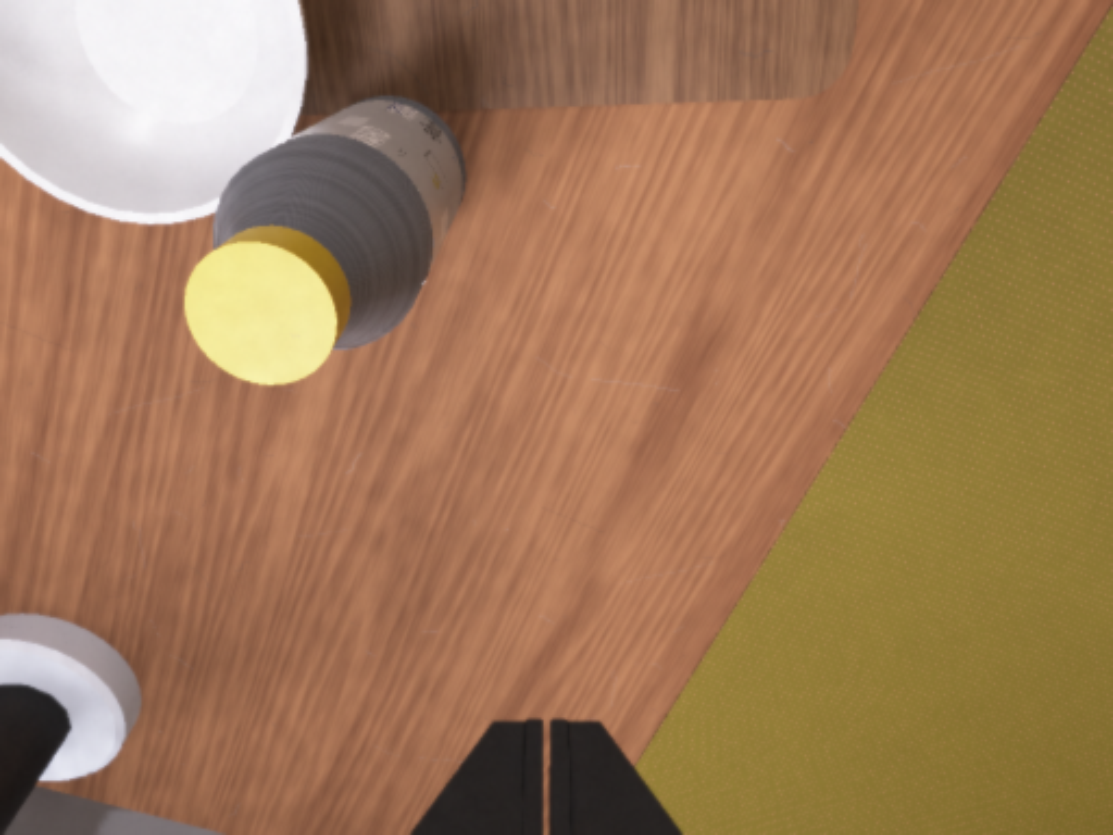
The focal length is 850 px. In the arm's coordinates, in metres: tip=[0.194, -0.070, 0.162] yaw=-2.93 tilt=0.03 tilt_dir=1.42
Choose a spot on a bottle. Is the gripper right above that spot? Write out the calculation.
Bottle: at (327, 240)
Spot straight below the gripper: (554, 226)
Error right in the picture: about -0.049 m
Error up in the picture: about 0.029 m
Picture right, in the arm's axes = (cos(yaw), sin(yaw)) = (cos(-2.93), sin(-2.93)) = (-0.978, -0.210)
Picture up, in the arm's axes = (-sin(yaw), cos(yaw)) = (0.210, -0.978)
Move = error right * picture right + error up * picture up = -0.049 * (-0.978, -0.210) + 0.029 * (0.210, -0.978) = (0.054, -0.018) m
New position = tip + move = (0.194, -0.070) + (0.054, -0.018) = (0.248, -0.088) m
Distance to move = sqrt(0.054^2 + (-0.018)^2) = 0.057 m
Lined up (within 0.02 m)? 0.057 >= 0.02, so no
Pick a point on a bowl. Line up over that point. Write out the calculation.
Bowl: at (146, 98)
Spot straight below the gripper: (554, 226)
Error right in the picture: about -0.141 m
Error up in the picture: about 0.043 m
Picture right, in the arm's axes = (cos(yaw), sin(yaw)) = (cos(-2.93), sin(-2.93)) = (-0.978, -0.210)
Picture up, in the arm's axes = (-sin(yaw), cos(yaw)) = (0.210, -0.978)
Move = error right * picture right + error up * picture up = -0.141 * (-0.978, -0.210) + 0.043 * (0.210, -0.978) = (0.147, -0.012) m
New position = tip + move = (0.194, -0.070) + (0.147, -0.012) = (0.341, -0.082) m
Distance to move = sqrt(0.147^2 + (-0.012)^2) = 0.147 m
Already lined up (within 0.02 m)? 0.147 >= 0.02, so no
